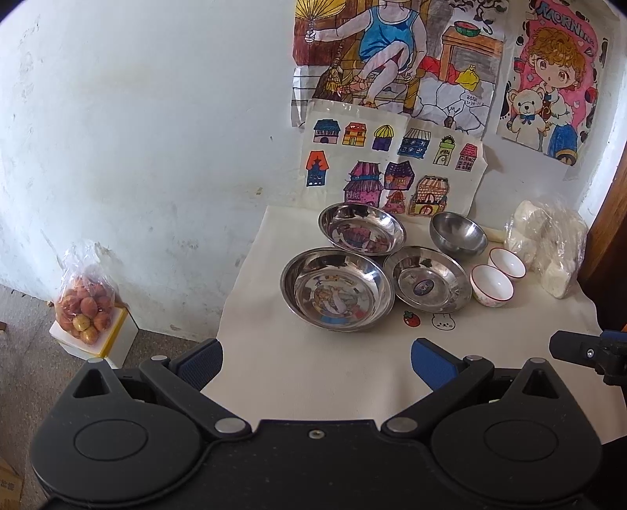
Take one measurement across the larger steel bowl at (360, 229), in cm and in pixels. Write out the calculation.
Physical size ≈ 16.6 cm
Edges: (318, 220), (405, 238)
Size in the image = √((405 - 318)² + (238 - 220)²) = 89 px
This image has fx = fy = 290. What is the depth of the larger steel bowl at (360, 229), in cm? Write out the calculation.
Distance = focal length × physical size / size in the image = 290 × 16.6 / 89 = 54.1 cm
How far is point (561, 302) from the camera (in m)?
0.461
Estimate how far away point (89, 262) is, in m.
0.790
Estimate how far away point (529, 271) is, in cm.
52.4
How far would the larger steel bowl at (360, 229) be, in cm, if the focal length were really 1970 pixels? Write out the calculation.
Distance = focal length × physical size / size in the image = 1970 × 16.6 / 89 = 367.4 cm
